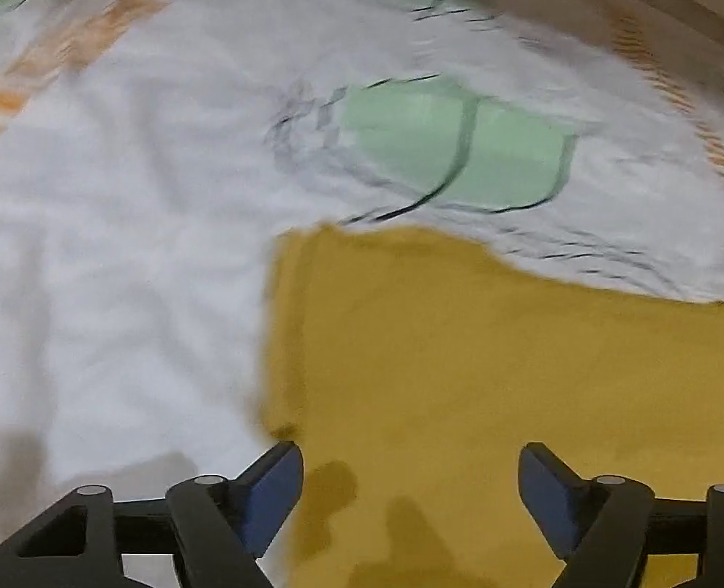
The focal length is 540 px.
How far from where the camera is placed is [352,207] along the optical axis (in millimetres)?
383

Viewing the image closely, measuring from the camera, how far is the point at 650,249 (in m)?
0.429

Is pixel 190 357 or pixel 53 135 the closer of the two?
pixel 190 357

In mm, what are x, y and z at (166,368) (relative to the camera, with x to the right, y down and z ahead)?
(-98, 36, 254)

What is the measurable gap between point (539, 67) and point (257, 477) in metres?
0.711

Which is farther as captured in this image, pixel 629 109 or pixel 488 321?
pixel 629 109

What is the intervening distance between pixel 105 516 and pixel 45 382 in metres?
0.181

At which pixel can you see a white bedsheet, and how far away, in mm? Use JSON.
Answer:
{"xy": [93, 254], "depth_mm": 296}

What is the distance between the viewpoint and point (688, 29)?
103.4 cm

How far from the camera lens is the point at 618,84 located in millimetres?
718

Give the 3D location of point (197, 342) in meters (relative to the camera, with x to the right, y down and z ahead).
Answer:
(-0.086, 0.024, 0.270)

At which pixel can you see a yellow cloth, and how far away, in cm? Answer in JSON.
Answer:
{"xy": [534, 398], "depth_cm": 28.1}

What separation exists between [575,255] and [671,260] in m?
0.112

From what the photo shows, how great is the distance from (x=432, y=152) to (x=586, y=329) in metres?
0.224

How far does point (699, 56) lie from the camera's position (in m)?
0.988

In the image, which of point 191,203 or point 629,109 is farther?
point 629,109

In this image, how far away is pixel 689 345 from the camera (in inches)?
13.26

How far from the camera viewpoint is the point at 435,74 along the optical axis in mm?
595

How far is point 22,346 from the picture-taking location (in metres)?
0.240
